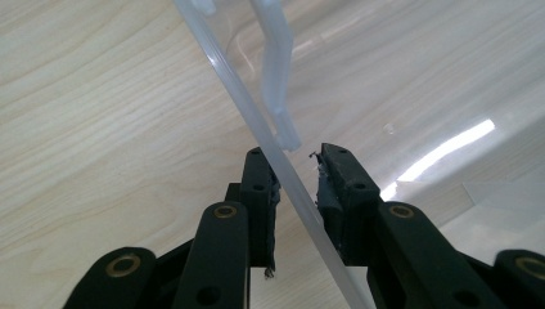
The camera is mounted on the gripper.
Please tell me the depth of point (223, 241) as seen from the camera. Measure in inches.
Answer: 2.5 in
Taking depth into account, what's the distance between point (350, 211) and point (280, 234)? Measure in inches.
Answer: 4.0 in
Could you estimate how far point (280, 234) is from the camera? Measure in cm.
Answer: 17.4 cm
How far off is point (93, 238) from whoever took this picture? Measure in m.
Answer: 0.175 m
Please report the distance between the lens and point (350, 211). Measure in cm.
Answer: 7.9 cm
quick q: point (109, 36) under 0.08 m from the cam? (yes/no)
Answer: no
